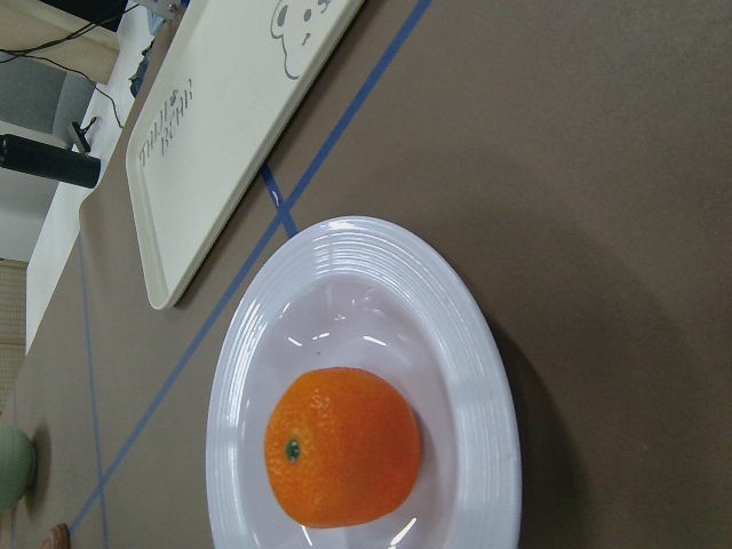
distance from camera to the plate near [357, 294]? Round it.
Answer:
Its depth is about 26 cm.
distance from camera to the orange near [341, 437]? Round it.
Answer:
Its depth is about 21 cm.
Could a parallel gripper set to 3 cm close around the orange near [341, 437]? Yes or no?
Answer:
No.
